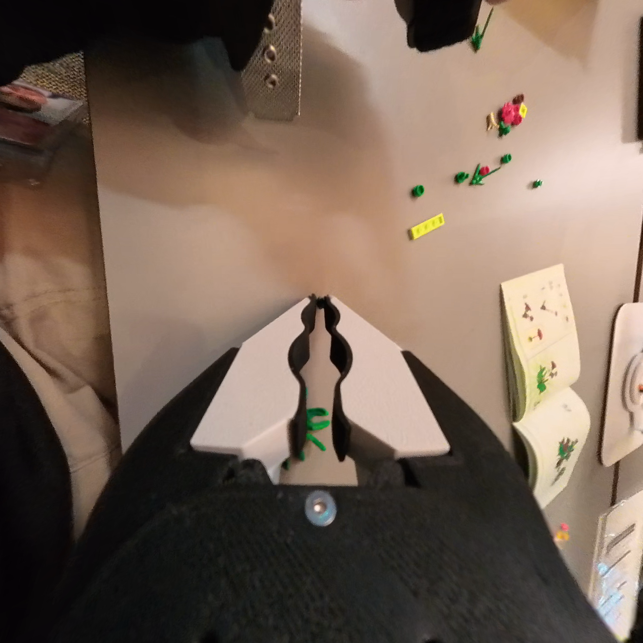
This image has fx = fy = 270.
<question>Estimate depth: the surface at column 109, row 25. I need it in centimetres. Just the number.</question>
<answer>10.7</answer>
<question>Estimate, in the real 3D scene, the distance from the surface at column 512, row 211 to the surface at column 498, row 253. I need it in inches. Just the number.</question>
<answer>1.6</answer>
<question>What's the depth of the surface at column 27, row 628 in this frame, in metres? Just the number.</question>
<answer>0.116</answer>
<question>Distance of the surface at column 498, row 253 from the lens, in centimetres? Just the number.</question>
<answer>23.4</answer>
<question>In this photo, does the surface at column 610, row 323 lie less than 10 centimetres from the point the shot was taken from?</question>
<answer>Nope</answer>
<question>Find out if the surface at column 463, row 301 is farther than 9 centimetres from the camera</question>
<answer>Yep</answer>
